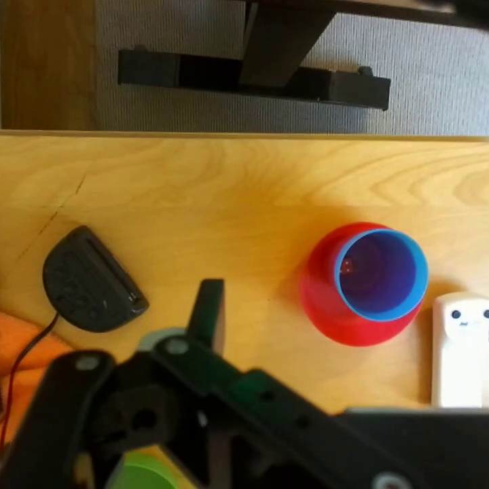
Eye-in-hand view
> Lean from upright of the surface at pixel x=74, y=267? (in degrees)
82°
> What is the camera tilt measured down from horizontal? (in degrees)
83°
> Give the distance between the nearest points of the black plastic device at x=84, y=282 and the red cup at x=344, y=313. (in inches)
5.8 inches
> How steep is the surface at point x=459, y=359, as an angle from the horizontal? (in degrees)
14°
